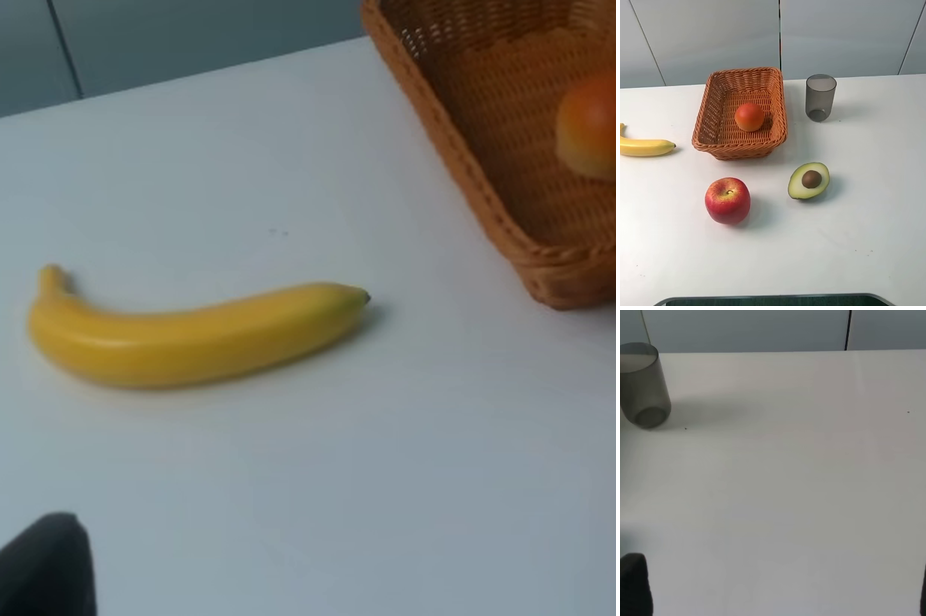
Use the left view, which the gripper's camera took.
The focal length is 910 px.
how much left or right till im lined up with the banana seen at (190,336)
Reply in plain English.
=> Close to 3.4 inches left.
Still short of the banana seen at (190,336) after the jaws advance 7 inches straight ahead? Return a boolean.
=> true
